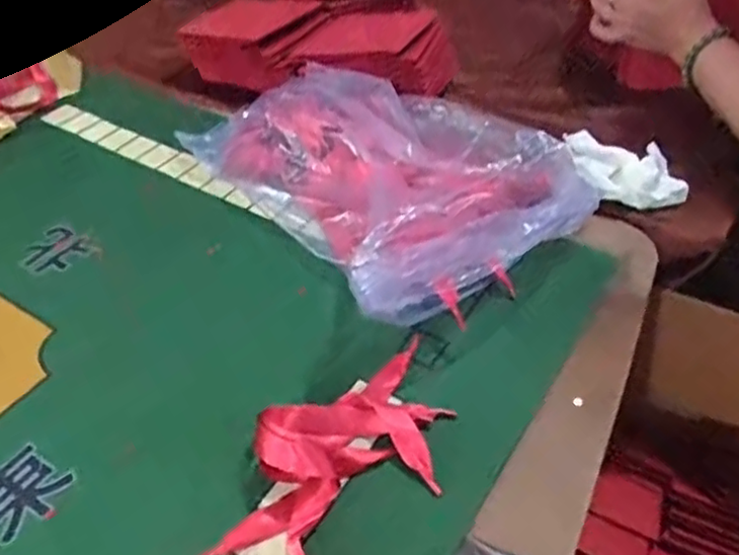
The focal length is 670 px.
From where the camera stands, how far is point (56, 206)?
2.106ft

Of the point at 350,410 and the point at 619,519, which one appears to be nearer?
the point at 350,410

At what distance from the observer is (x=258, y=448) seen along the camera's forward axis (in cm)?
44.1

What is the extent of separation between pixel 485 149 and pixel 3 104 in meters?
0.538

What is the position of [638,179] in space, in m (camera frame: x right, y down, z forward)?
(0.261, -0.095, 0.654)

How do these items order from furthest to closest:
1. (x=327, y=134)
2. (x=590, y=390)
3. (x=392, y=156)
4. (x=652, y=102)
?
(x=652, y=102)
(x=327, y=134)
(x=392, y=156)
(x=590, y=390)

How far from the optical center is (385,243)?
46.9 cm

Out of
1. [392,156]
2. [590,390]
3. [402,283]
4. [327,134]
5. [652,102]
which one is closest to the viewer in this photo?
[402,283]

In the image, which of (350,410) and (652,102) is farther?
(652,102)

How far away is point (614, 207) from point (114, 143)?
1.758 feet

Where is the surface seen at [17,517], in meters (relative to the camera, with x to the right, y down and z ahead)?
(-0.228, 0.155, 0.437)

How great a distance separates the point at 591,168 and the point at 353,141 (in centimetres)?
22.6

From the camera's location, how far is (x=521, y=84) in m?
0.782

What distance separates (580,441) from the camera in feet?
1.741

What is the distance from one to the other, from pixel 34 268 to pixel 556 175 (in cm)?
47.3

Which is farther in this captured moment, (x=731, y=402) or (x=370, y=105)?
(x=731, y=402)

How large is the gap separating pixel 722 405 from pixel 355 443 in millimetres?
511

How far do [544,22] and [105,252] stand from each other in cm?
63.4

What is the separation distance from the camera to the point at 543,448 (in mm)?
544

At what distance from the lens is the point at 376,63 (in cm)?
73.9

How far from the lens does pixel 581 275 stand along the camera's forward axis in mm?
576

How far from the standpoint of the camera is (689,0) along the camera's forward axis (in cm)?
81.5

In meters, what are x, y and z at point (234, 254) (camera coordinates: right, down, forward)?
(-0.121, -0.020, 0.602)
